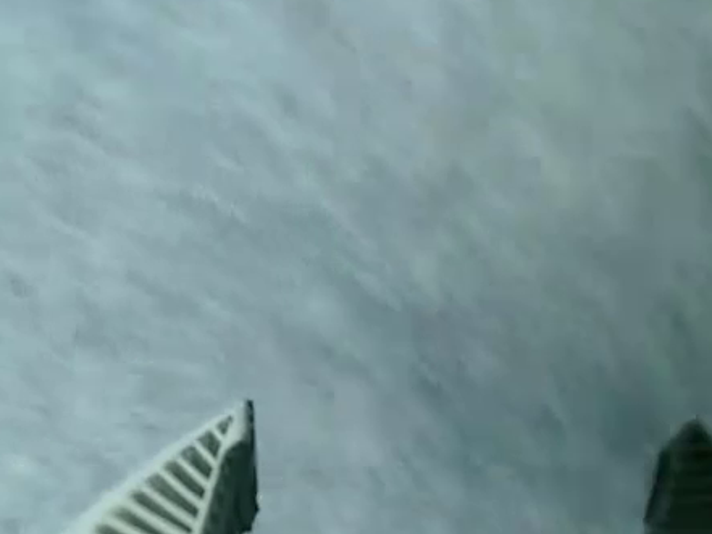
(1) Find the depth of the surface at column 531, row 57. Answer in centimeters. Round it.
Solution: 17 centimeters
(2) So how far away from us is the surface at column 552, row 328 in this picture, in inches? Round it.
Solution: 7 inches
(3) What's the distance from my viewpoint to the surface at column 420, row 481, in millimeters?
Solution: 179 millimeters
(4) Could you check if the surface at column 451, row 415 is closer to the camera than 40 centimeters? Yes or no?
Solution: yes
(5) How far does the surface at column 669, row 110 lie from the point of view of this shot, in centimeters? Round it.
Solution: 17 centimeters
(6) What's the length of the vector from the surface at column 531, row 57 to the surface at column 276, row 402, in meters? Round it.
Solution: 0.10 meters
